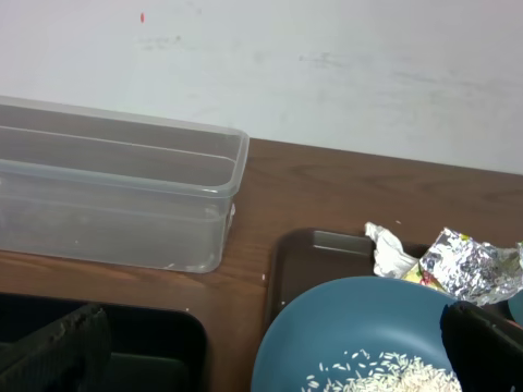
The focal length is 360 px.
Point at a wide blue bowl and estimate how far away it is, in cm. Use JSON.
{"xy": [372, 314], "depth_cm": 28.9}
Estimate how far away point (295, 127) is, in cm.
60.0
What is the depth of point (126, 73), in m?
0.553
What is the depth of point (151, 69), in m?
0.550
